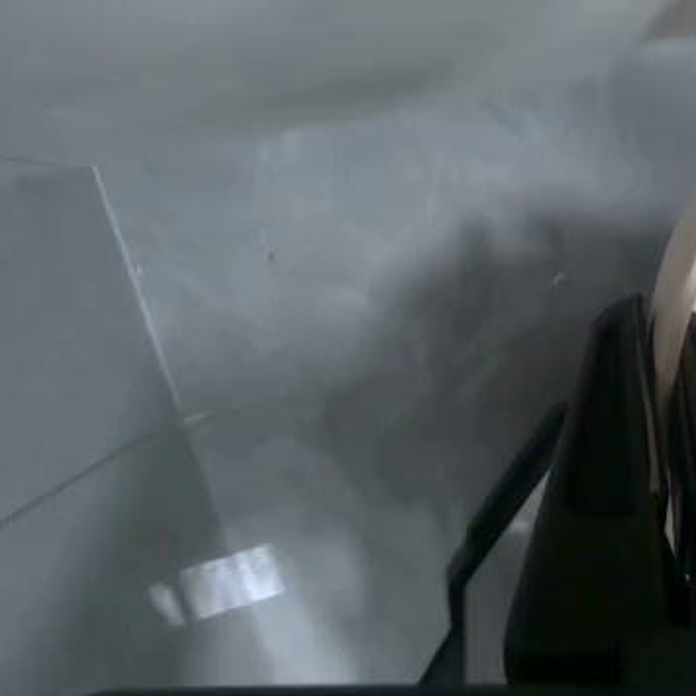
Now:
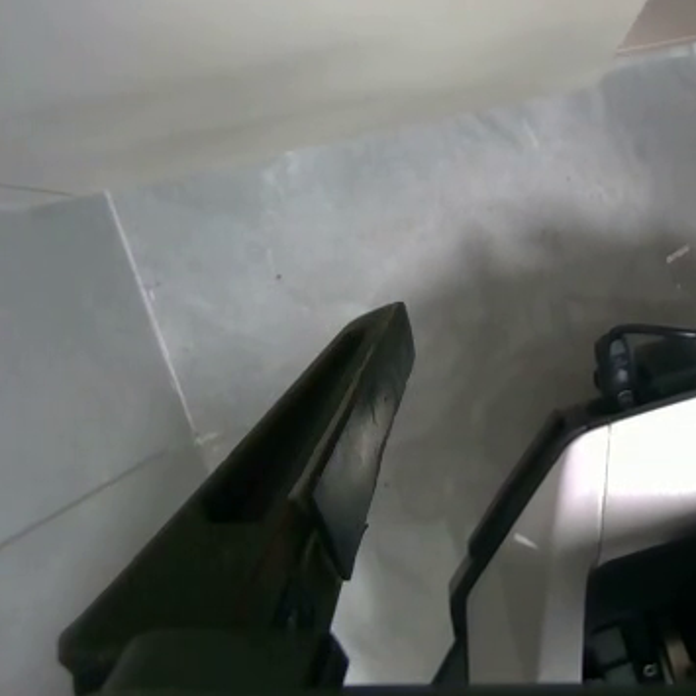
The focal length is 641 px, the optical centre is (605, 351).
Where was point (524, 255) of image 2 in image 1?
[522, 243]
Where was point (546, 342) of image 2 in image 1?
[541, 331]
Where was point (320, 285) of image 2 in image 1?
[315, 267]
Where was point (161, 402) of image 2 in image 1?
[149, 382]
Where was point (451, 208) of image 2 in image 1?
[451, 194]
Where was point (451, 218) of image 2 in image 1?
[451, 204]
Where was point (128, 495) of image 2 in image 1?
[117, 476]
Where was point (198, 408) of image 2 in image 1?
[186, 388]
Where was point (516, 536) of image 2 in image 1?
[519, 525]
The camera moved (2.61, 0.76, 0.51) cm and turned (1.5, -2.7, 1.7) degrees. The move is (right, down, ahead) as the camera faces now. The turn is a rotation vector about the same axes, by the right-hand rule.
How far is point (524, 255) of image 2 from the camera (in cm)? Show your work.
Same point in image 1: (522, 243)
Lens distortion: small
With the camera's turn undone = (522, 243) rotated by (-1.5, 2.7, -1.7) degrees = (550, 263)
Shift in x = 550 - 524 = 26 px
Pixels from centre = 550 - 605 = -55 px
Depth = (focal length * move right - pixels from centre * move ahead) / shift = (641 * 2.61 - (-55) * 0.51) / 26 = (1673.01 - (-28.05)) / 26 = 1701.06 / 26 = 65.4 cm
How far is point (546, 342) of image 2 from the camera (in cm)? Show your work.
Same point in image 1: (541, 331)
Lens distortion: small
With the camera's turn undone = (541, 331) rotated by (-1.5, 2.7, -1.7) degrees = (571, 349)
Shift in x = 571 - 546 = 25 px
Pixels from centre = 571 - 605 = -34 px
Depth = (focal length * move right - pixels from centre * move ahead) / shift = (641 * 2.61 - (-34) * 0.51) / 25 = (1673.01 - (-17.34)) / 25 = 1690.35 / 25 = 67.6 cm
